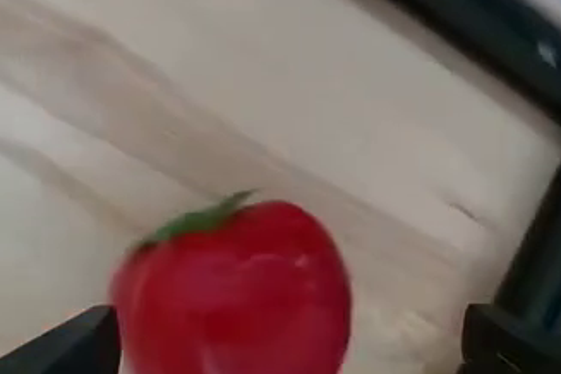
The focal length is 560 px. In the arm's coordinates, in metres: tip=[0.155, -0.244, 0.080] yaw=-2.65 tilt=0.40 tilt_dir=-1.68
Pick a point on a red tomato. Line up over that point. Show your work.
Red tomato: pixel (230, 292)
Where the gripper would land: (253, 311)
Offset right in the picture ≈ -0.006 m
Offset up in the picture ≈ 0.004 m
Picture right, in the arm's axes = (cos(yaw), sin(yaw)) = (cos(-2.65), sin(-2.65)) = (-0.882, -0.472)
Picture up, in the arm's axes = (-sin(yaw), cos(yaw)) = (0.472, -0.882)
Move = offset right × picture right + offset up × picture up = -0.006 × (-0.882, -0.472) + 0.004 × (0.472, -0.882) = (0.007, -0.001) m
New position = tip + move = (0.155, -0.244) + (0.007, -0.001) = (0.162, -0.245) m
Length of the move = √(0.007² + (-0.001)²) = 0.007 m
Lined up before moving (within 0.02 m)? 0.007 < 0.02, so yes
